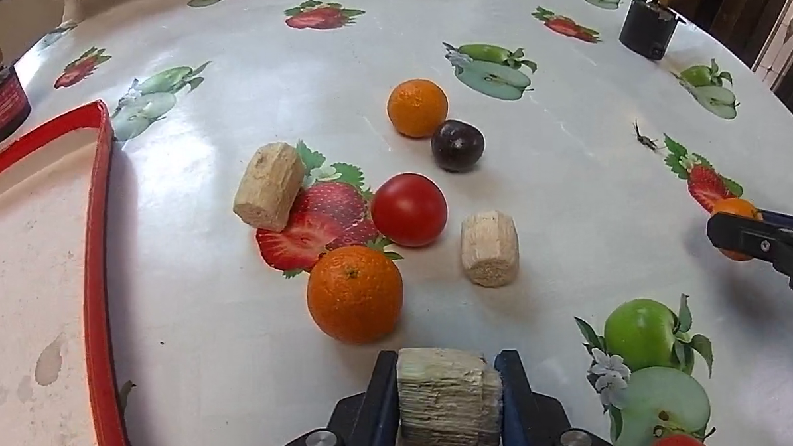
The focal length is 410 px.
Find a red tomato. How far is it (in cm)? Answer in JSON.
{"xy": [409, 213], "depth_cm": 16.9}
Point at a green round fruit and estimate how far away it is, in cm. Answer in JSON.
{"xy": [638, 330], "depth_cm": 17.6}
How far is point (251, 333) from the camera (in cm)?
14.9
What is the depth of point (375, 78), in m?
0.265
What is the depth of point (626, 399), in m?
0.155
